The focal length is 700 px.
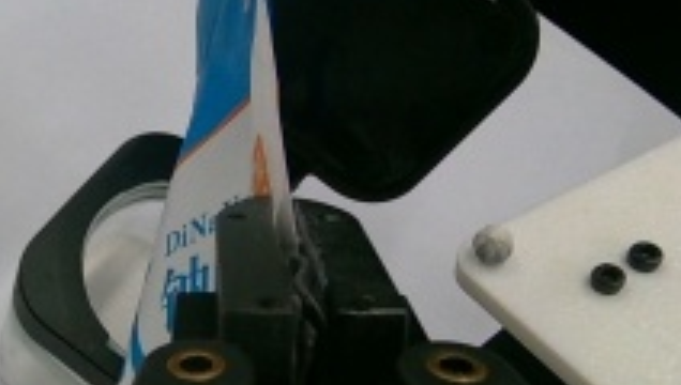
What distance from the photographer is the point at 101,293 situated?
0.250m

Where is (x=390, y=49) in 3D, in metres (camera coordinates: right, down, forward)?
(0.012, -0.037, 0.188)

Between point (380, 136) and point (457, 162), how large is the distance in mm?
197

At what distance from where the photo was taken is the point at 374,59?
191 mm

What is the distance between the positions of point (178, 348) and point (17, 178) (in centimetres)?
21.6

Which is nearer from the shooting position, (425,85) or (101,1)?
(425,85)

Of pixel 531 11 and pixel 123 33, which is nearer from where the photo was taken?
pixel 531 11

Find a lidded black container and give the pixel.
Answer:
(85,287)

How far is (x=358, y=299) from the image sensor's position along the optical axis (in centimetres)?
8.4

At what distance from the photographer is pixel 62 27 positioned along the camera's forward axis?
1.012ft

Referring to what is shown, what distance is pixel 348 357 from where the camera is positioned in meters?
0.082

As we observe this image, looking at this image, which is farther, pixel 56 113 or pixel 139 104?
pixel 139 104

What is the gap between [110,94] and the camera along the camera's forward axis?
0.992ft

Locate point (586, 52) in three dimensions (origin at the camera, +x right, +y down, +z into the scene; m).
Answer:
(0.159, -0.092, 0.510)

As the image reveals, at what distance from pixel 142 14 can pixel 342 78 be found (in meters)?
0.179

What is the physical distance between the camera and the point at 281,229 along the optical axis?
10.1 centimetres

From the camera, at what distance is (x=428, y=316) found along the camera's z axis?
0.327m
